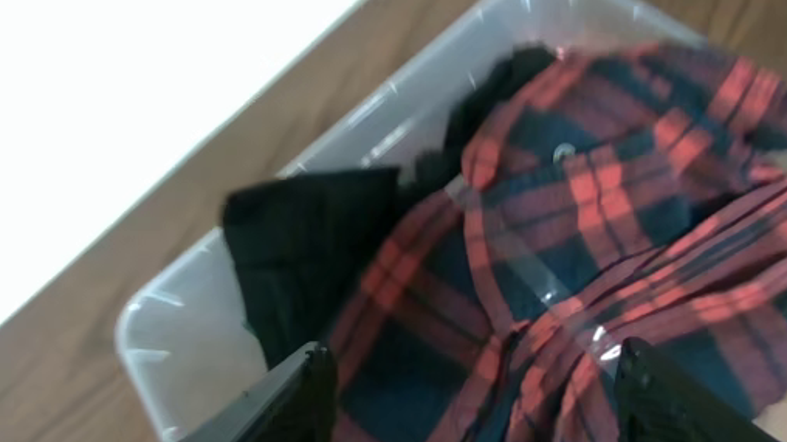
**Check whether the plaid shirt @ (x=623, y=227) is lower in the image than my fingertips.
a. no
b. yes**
a. no

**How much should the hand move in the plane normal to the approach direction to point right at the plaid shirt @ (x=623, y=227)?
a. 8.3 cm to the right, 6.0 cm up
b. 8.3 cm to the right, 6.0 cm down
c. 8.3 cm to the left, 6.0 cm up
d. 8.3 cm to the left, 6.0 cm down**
b. 8.3 cm to the right, 6.0 cm down

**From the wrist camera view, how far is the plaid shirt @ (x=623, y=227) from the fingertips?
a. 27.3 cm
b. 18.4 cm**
b. 18.4 cm

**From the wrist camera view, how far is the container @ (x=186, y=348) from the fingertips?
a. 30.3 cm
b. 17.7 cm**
a. 30.3 cm

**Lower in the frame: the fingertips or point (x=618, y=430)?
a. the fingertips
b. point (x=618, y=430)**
b. point (x=618, y=430)

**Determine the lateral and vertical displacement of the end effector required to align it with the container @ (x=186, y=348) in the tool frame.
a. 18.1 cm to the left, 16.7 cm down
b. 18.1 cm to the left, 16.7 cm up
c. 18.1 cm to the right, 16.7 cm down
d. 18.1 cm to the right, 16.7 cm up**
a. 18.1 cm to the left, 16.7 cm down

